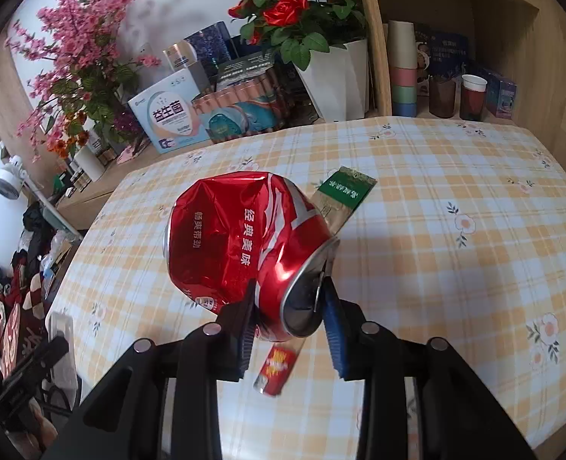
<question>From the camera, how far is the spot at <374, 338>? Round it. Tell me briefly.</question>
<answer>Looks like 7 centimeters.</answer>
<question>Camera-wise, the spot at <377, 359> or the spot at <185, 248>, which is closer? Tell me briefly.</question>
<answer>Should be the spot at <377, 359>.</answer>
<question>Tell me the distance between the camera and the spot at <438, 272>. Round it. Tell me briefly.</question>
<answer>Roughly 20 centimeters.</answer>
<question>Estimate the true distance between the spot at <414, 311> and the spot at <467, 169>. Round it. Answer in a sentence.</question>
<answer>That's roughly 25 centimeters.</answer>
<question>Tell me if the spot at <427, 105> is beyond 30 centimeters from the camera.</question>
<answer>yes</answer>
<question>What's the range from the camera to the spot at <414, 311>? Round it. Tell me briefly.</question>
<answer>19 centimeters.</answer>
